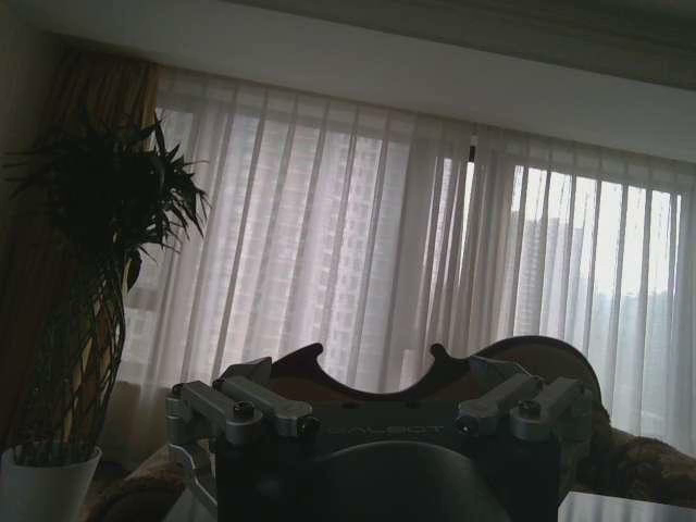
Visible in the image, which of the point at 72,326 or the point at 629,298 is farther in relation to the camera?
the point at 629,298

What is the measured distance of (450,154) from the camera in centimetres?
270.4

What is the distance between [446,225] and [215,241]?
4.567ft

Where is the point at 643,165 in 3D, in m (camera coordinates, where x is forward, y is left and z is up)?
(2.818, -1.950, 0.664)

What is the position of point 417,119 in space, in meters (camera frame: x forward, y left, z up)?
(2.697, -0.426, 0.926)

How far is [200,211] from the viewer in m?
2.524

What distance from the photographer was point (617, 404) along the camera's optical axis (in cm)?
261.0

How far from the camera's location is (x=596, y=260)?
2.712 m

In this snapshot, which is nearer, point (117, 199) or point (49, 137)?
point (117, 199)

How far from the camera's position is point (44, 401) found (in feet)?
5.296

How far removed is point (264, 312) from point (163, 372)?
660mm

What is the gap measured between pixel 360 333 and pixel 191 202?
1.179m

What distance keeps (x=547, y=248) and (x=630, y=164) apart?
829 mm

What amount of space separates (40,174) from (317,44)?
4.169 ft

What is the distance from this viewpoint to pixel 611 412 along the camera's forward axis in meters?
2.576

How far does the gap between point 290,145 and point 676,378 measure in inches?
110.78

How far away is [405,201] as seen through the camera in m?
2.634

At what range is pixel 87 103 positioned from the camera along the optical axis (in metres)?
2.362

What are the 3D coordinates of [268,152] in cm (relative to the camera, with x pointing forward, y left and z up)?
(259.2, 49.3, 68.5)

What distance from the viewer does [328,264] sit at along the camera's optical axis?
2.547 m

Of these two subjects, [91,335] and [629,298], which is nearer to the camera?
[91,335]
